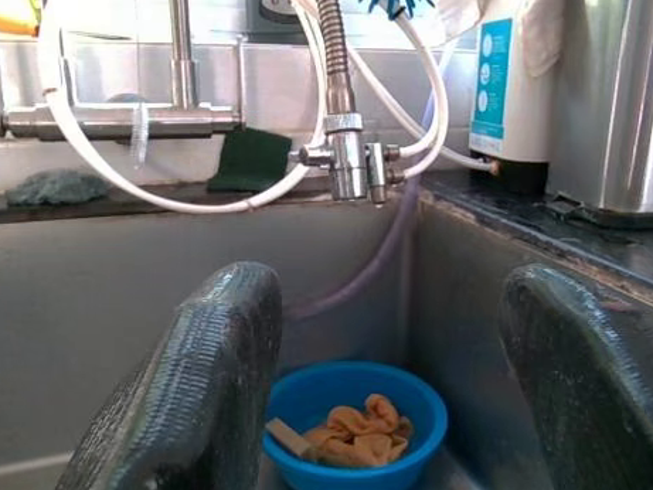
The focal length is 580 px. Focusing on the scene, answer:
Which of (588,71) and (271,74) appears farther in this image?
(271,74)

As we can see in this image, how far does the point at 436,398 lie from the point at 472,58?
0.326m

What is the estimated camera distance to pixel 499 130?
0.495m

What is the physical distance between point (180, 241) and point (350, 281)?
0.161m

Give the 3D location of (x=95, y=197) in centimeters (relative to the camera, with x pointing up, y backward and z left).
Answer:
(3.9, -46.8, 18.8)

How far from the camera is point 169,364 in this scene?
0.214 feet

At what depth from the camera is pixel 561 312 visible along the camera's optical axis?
0.078 meters

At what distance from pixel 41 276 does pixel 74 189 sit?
0.244 ft

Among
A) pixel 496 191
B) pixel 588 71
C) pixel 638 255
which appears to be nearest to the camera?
pixel 638 255

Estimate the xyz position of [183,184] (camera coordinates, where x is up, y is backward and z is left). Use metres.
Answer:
(0.055, -0.519, 0.129)

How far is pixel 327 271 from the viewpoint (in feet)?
1.743

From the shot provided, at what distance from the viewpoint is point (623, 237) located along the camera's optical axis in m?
0.361

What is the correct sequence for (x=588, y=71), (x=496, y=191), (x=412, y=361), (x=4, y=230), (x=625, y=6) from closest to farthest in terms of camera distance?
1. (x=625, y=6)
2. (x=588, y=71)
3. (x=4, y=230)
4. (x=496, y=191)
5. (x=412, y=361)

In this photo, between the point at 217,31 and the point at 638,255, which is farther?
the point at 217,31

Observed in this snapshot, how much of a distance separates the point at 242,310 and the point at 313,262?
44.8 centimetres

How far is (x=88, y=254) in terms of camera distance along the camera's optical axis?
463 millimetres

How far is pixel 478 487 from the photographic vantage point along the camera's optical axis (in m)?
0.444

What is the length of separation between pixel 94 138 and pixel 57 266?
10.7 cm

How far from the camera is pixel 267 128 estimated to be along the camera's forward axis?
0.528 meters

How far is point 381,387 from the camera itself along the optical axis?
1.741 ft

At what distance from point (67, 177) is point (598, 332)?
0.462 m

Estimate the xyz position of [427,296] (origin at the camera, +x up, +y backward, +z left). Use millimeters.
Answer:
(-47, -512, -92)

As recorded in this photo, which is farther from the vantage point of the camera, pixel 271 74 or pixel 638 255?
pixel 271 74
